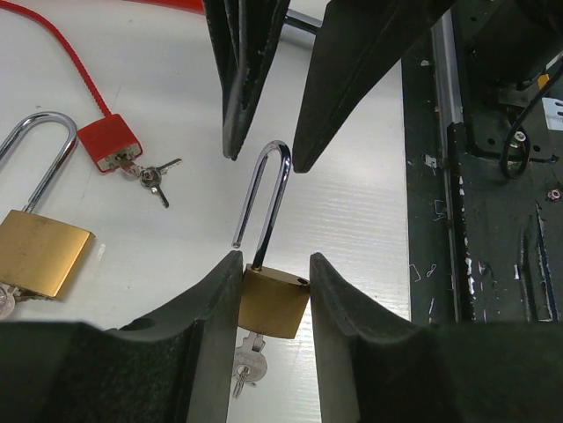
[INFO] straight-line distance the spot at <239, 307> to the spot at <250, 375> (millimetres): 41
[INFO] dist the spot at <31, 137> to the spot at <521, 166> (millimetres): 386
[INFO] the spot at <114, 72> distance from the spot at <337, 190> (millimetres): 206
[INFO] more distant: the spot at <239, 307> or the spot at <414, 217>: spot at <414, 217>
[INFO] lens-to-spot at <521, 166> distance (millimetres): 279
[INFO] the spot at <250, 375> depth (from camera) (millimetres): 155
